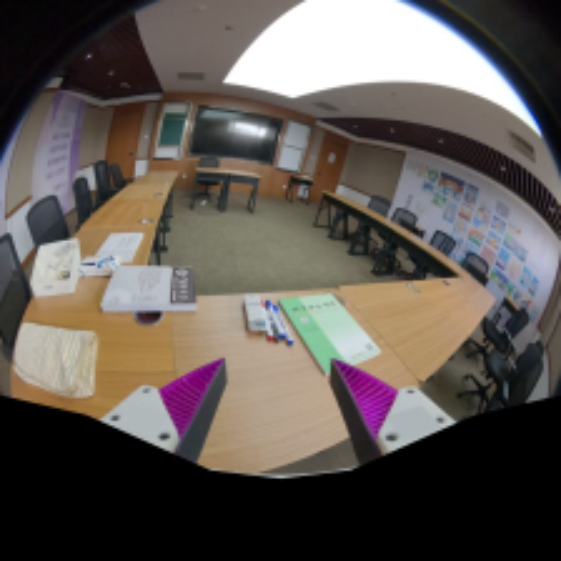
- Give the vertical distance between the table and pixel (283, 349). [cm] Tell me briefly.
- Its height is 0.0 cm.
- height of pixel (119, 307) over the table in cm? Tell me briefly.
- It's 1.8 cm up.
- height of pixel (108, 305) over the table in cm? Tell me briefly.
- It's 2.4 cm up.
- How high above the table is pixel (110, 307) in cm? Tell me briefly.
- It's 1.8 cm up.
